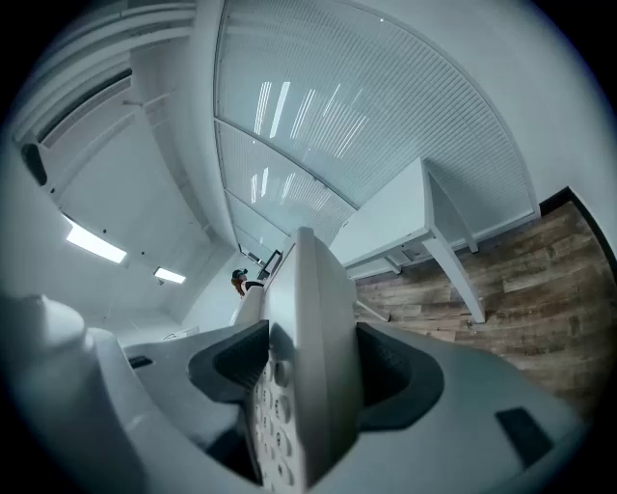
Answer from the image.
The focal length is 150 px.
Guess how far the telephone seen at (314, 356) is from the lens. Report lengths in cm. 6.9cm
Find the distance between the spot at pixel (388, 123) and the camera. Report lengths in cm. 55.7cm
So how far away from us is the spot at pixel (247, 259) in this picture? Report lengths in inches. 175.6in
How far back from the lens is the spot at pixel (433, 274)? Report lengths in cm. 89.7cm
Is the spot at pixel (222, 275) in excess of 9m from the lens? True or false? false
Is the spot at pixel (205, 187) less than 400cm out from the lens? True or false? true
